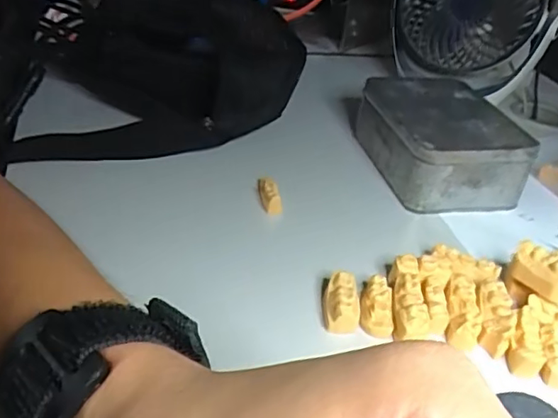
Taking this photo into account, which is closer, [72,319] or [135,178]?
[72,319]

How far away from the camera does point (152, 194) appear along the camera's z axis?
1.481 ft

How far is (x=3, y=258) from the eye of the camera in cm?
19.9

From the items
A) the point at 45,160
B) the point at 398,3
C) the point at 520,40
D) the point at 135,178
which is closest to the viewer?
the point at 45,160

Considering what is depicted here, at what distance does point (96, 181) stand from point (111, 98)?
89 millimetres

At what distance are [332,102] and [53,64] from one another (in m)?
0.243

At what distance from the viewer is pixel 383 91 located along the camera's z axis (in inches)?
17.01

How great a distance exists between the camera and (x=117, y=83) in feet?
1.553

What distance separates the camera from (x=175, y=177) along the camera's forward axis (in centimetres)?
43.9

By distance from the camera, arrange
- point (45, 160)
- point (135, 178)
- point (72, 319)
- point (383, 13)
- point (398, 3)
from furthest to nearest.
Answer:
point (383, 13) > point (398, 3) > point (135, 178) > point (45, 160) > point (72, 319)

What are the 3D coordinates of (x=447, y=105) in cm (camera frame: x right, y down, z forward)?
(12.6, -7.7, 42.1)

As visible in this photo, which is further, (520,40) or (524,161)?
(520,40)

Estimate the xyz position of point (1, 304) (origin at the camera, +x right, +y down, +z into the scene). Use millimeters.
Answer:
(-90, 31, 182)

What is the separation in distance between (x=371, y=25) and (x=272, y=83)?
0.249 metres

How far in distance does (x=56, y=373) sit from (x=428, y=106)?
0.341 metres

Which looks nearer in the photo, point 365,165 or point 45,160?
point 45,160

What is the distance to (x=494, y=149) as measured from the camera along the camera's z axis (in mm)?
372

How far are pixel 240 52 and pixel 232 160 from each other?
8.4 cm

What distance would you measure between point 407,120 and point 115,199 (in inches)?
9.13

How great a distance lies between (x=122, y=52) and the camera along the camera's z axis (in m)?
0.455

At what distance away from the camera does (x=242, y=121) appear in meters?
0.419

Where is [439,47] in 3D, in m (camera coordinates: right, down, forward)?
(0.154, -0.156, 0.539)

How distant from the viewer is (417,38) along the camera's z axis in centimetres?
54.9
